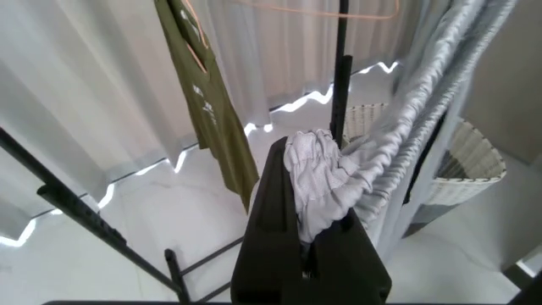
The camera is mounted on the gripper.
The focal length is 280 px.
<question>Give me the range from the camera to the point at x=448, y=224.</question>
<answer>1.139 meters</answer>
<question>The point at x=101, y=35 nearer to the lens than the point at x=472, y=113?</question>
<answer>Yes</answer>
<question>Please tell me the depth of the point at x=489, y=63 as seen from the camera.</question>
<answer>1.270 meters</answer>
